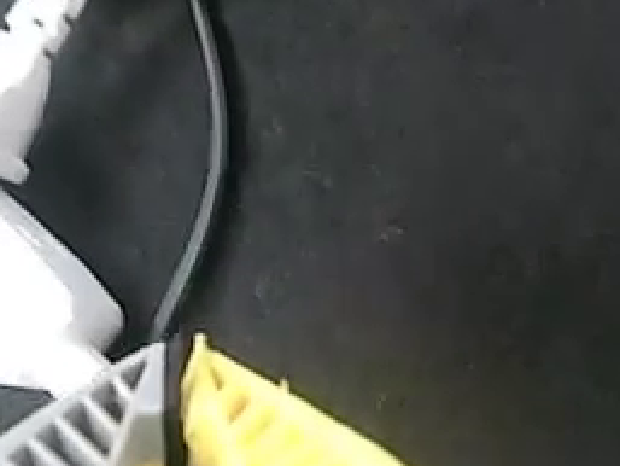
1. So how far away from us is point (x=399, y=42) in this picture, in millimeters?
197 mm.
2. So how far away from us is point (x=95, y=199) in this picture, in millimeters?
202 mm.
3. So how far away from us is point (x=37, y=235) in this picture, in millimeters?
187 mm.
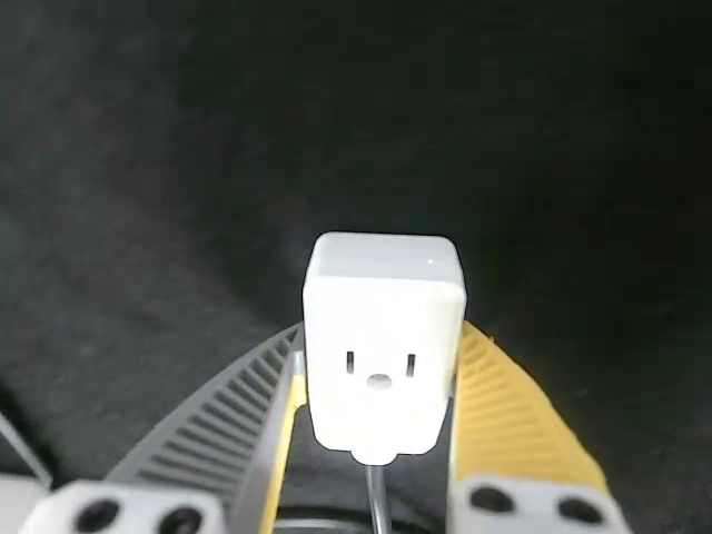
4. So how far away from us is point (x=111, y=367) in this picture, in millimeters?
128 mm.
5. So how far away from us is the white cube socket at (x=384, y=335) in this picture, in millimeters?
99 mm.
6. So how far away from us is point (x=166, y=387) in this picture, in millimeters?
132 mm.
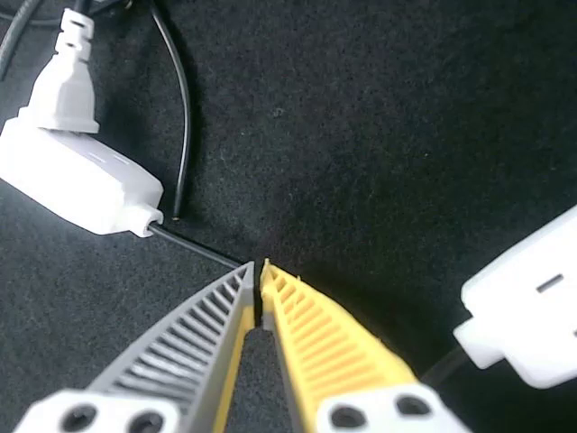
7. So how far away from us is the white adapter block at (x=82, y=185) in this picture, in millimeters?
129 mm.
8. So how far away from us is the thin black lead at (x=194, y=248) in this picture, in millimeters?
139 mm.
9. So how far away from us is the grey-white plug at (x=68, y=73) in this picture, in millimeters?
136 mm.
